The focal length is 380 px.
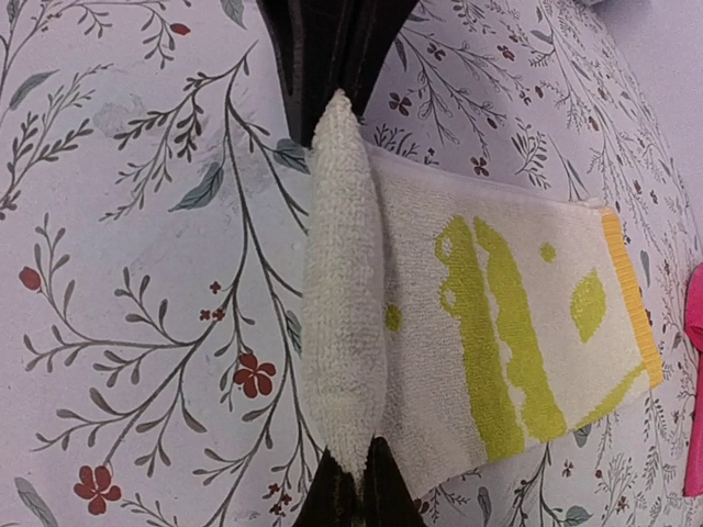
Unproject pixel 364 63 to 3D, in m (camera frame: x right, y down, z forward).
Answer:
(0.003, -0.049, 0.085)

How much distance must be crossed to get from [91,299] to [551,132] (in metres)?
0.285

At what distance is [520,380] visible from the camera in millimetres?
159

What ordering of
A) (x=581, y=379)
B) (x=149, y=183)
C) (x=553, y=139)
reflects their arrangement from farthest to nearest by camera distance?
(x=553, y=139), (x=581, y=379), (x=149, y=183)

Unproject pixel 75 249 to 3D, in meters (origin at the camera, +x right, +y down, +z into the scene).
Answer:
(-0.100, -0.004, 0.109)

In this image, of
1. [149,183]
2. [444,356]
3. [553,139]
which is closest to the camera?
[149,183]

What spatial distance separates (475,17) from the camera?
0.791 feet

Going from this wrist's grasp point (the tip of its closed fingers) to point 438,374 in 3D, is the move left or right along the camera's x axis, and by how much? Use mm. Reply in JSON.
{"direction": "right", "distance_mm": 33}

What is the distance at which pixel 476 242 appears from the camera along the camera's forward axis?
17.0 cm

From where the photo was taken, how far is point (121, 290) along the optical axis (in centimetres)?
11.3

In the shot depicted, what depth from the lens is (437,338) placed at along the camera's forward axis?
14.7 centimetres

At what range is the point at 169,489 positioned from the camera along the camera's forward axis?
0.333 ft

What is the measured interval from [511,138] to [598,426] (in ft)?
0.614

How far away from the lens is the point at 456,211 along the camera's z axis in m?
0.170

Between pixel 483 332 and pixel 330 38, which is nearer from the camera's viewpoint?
pixel 330 38

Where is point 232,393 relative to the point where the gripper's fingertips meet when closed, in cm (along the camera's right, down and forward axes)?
(-4.3, -0.6, 2.6)

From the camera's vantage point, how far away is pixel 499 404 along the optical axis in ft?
0.497

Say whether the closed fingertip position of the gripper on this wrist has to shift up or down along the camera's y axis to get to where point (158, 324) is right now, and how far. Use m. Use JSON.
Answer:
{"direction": "up", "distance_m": 0.030}

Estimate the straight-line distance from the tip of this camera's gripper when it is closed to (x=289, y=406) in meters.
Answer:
0.040

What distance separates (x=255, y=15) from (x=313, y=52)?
0.125 m

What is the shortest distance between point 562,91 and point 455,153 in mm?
168

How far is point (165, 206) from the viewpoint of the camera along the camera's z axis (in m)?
0.126

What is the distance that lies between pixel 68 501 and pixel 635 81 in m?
0.662

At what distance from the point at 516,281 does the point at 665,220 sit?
0.267 metres

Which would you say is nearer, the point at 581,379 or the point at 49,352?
the point at 49,352

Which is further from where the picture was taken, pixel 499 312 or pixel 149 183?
pixel 499 312

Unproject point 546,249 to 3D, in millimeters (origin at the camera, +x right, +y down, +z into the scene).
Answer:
(106, -6, 187)
